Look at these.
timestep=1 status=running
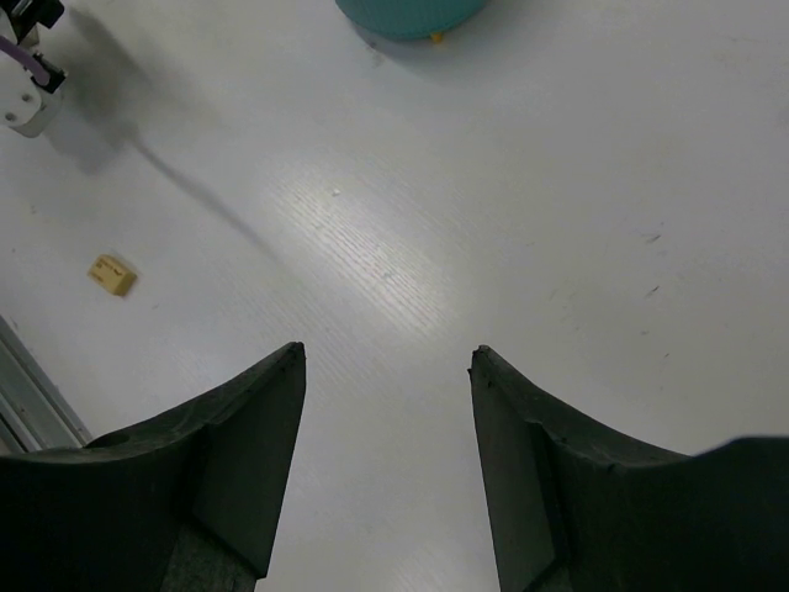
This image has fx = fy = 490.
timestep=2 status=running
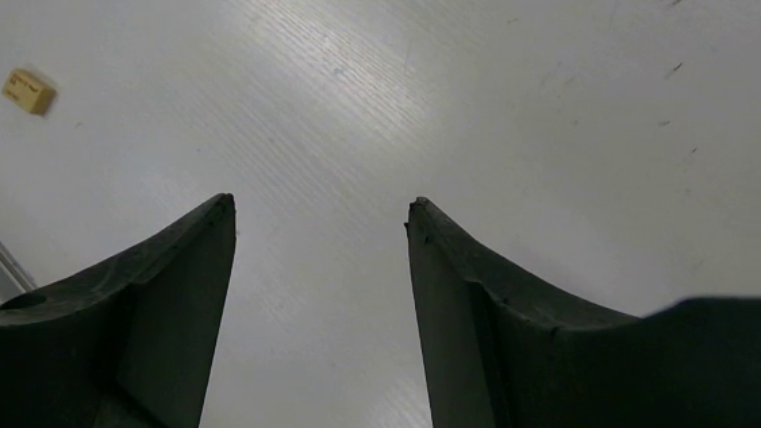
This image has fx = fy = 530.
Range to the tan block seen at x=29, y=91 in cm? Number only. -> 37.8
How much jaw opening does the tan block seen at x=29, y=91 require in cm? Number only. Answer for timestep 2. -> 2.5
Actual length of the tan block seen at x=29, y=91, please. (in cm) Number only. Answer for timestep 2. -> 3.7
